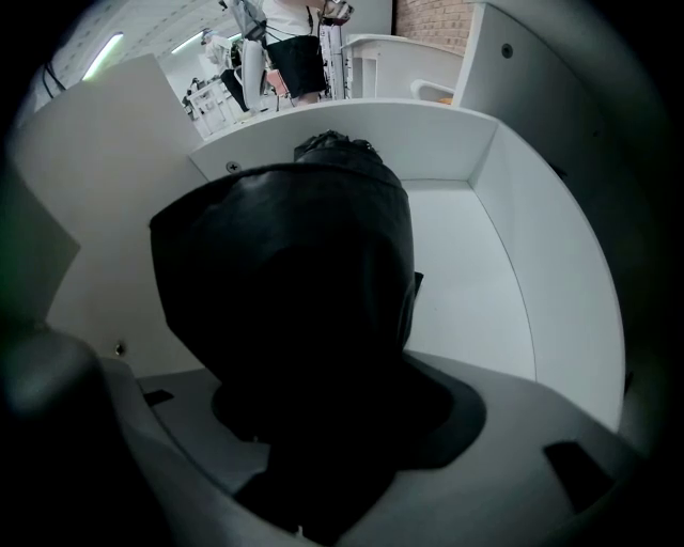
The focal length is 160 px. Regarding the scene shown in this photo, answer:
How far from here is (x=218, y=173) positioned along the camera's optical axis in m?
0.15

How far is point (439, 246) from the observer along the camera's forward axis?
137mm

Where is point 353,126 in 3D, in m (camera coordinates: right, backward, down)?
(0.007, -0.126, -0.142)

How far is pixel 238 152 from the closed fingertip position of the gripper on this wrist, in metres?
0.22

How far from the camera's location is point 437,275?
12.6 cm

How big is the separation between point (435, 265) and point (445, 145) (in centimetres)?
14.3

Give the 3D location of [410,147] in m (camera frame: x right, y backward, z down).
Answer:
(0.072, -0.146, -0.138)

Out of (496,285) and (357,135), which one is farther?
(357,135)

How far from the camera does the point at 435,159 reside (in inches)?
6.11

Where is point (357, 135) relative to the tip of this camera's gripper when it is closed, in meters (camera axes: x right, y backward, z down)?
(0.019, -0.029, -0.193)

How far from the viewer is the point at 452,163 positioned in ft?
0.51

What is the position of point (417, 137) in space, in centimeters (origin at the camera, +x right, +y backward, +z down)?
(7.6, -13.5, -14.5)

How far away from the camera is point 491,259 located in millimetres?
122

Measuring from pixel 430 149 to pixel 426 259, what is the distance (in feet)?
0.43

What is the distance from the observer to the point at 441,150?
144 millimetres

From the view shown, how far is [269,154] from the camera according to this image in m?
0.14

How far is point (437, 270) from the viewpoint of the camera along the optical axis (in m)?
0.13

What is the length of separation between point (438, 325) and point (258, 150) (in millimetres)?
241

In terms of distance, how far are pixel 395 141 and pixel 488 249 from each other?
14.5 cm

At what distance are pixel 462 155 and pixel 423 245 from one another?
0.13m

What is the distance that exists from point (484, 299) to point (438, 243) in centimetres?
6.5

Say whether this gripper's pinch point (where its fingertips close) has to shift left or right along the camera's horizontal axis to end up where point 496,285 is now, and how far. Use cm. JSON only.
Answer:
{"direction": "right", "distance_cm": 13.9}
